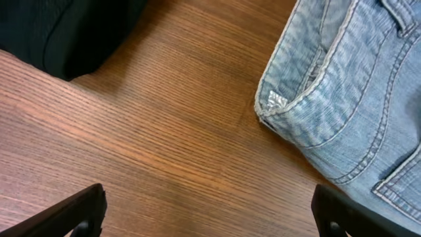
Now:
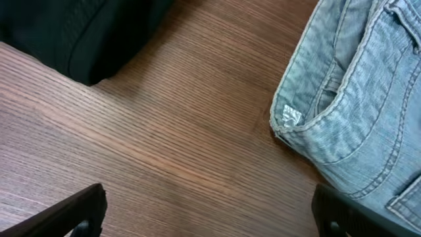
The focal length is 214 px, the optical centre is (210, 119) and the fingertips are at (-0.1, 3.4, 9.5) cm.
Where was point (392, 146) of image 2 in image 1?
[377, 129]
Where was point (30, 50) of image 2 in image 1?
[5, 46]
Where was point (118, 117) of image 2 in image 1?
[101, 113]
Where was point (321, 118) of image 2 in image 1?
[303, 98]
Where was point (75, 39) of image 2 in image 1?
[48, 31]
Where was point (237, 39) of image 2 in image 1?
[221, 31]
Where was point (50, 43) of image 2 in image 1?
[23, 36]
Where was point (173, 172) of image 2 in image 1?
[158, 167]
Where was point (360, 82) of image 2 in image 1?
[342, 62]
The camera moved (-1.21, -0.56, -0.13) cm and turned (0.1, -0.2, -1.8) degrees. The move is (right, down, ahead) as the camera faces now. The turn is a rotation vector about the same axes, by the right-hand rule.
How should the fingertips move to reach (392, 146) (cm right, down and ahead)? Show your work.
Same point in image 1: (377, 129)
Lens distortion: small
With the camera's turn undone = (377, 129) rotated by (-0.1, 0.2, 1.8) degrees = (378, 135)
Parallax in x = 378 − 392 = -14 px
Pixels from centre = 378 − 210 = 168 px
Depth = (focal length × move right − pixels from centre × move ahead) ÷ parallax = (214 × (-1.21) − 168 × (-0.13)) ÷ (-14) = (-258.94 − (-21.84)) ÷ (-14) = -237.1 ÷ (-14) = 16.9 cm
Right of the camera ≈ 14.6 cm
Down from the camera ≈ 2.2 cm
Offset = (right, down, depth) − fingertips = (14.6, 2.2, 16.9) − (-0.1, 3.4, 9.5) = (14.7, -1.2, 7.4) cm
Is that point where the fingertips would close? no
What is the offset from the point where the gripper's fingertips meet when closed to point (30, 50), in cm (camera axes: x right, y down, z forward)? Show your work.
Same point in image 1: (5, 46)
Lens distortion: small
With the camera's turn undone = (5, 46) rotated by (-0.1, 0.2, 1.8) degrees = (9, 40)
Parallax in x = 9 − 30 = -21 px
Pixels from centre = 9 − 210 = -201 px
Depth = (focal length × move right − pixels from centre × move ahead) ÷ parallax = (214 × (-1.21) − (-201) × (-0.13)) ÷ (-21) = (-258.94 − 26.13) ÷ (-21) = -285.07 ÷ (-21) = 13.6 cm
Right of the camera ≈ -11.6 cm
Down from the camera ≈ -4.4 cm
Offset = (right, down, depth) − fingertips = (-11.6, -4.4, 13.6) − (-0.1, 3.4, 9.5) = (-11.5, -7.8, 4.1) cm
Is that point where the fingertips would close? no
